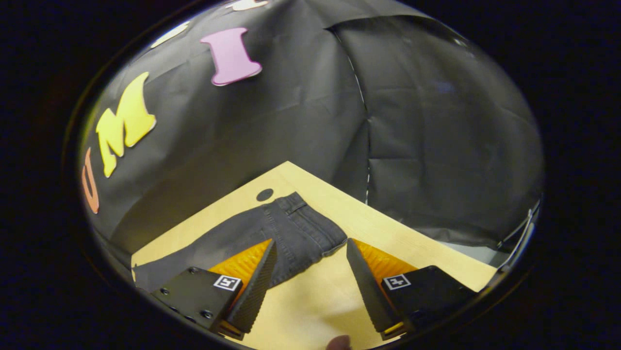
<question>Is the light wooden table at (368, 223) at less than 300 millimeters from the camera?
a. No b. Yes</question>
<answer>b</answer>
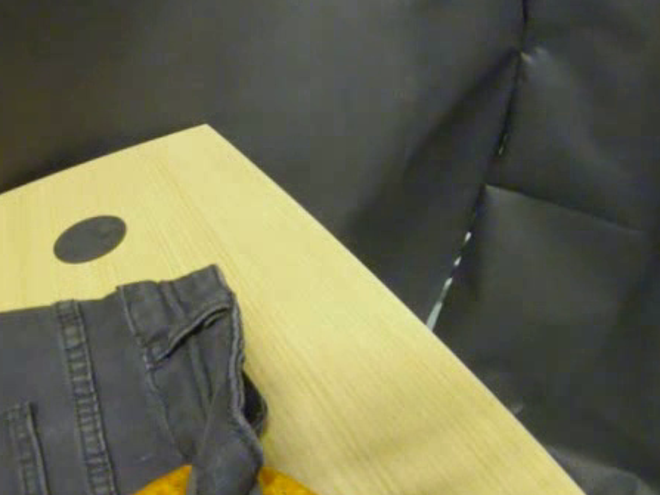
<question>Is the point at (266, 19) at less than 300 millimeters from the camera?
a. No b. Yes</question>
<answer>a</answer>
